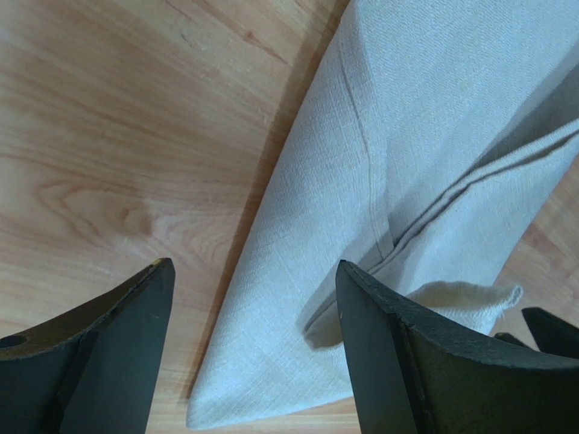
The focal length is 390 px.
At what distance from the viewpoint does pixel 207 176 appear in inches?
6.26

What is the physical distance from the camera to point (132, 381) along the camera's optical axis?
0.318 ft

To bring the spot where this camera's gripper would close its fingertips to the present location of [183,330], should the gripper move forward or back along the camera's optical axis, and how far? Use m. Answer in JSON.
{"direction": "forward", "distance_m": 0.043}

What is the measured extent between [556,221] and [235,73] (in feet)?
1.052

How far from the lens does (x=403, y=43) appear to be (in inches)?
6.96

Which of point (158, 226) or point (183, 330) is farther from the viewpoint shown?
point (183, 330)

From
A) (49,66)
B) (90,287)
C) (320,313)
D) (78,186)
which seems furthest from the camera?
(320,313)

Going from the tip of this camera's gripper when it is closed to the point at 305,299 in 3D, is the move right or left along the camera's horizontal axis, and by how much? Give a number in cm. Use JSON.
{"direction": "right", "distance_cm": 2.2}

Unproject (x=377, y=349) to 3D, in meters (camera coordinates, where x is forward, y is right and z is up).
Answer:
(0.100, 0.022, -0.033)

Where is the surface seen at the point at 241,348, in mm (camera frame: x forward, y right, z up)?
(201, -25, -68)

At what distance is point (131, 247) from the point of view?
0.511 feet

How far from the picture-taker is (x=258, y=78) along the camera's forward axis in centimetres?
15.1

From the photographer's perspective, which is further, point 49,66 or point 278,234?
point 278,234

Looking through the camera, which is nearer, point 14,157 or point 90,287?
point 14,157

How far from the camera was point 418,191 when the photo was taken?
0.758 ft

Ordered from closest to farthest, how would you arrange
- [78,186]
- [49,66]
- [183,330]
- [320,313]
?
[49,66]
[78,186]
[183,330]
[320,313]

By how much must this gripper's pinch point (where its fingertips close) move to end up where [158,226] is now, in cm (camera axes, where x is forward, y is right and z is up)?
(0.9, -4.0, 1.7)

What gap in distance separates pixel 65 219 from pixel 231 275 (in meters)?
0.081

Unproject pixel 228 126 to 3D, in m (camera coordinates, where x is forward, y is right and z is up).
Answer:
(0.154, -0.024, 0.036)

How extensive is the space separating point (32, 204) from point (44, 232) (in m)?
0.012

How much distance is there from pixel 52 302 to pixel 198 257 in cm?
6.2

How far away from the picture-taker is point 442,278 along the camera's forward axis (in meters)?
0.283

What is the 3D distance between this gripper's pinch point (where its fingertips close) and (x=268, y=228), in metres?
0.027

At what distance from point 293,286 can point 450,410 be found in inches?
5.45

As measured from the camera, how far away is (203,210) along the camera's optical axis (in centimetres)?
16.5

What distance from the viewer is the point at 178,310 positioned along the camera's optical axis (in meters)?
0.184

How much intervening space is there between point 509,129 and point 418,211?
7.5 cm
